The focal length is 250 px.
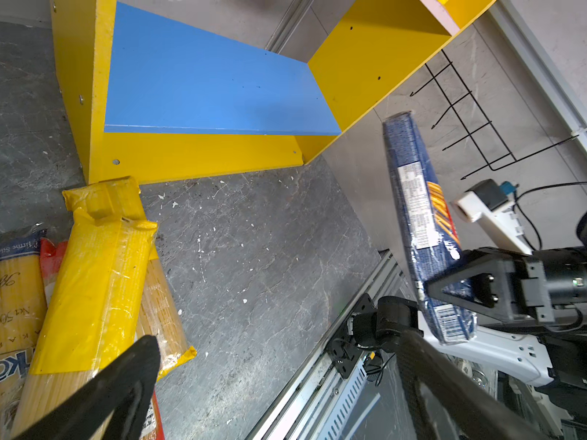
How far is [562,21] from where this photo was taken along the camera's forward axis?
463mm

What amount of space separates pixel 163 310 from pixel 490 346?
528mm

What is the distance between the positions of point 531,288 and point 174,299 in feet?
1.44

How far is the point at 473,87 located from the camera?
0.56 metres

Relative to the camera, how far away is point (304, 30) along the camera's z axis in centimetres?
74.0

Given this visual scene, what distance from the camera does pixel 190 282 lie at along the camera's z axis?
0.39 meters

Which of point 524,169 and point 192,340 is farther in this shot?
point 524,169

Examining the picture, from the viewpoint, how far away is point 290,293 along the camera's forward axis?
1.676 ft

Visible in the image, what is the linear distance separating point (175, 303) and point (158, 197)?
0.17 meters

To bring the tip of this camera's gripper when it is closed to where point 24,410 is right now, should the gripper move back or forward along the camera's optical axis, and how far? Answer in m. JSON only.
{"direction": "forward", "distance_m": 0.115}

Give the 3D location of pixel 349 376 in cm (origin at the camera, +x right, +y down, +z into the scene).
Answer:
(11.3, 30.0, 52.7)

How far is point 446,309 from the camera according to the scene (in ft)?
1.05

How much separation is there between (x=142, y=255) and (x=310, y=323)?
34.7 centimetres

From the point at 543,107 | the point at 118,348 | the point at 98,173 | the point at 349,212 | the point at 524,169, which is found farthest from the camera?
the point at 349,212

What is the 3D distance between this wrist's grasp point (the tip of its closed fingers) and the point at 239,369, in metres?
0.36

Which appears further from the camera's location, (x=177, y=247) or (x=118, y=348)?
(x=177, y=247)

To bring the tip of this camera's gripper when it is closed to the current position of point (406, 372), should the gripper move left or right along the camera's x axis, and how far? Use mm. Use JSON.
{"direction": "right", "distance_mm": 47}

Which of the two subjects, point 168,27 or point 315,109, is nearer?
point 168,27

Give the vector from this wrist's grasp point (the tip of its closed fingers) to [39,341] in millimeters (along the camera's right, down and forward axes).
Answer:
(-241, 64, 133)

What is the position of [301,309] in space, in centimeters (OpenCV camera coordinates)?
(1.4, 17.0, 51.4)

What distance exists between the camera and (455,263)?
1.025ft

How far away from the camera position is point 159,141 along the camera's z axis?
1.416 feet

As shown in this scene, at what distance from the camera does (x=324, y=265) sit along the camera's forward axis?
0.61 m

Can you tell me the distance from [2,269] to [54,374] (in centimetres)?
12.4

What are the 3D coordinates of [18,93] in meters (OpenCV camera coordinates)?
(-0.402, -0.172, 0.327)

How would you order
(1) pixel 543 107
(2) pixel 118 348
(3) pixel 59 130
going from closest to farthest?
(2) pixel 118 348 → (3) pixel 59 130 → (1) pixel 543 107

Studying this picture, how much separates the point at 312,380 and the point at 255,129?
1.435 ft
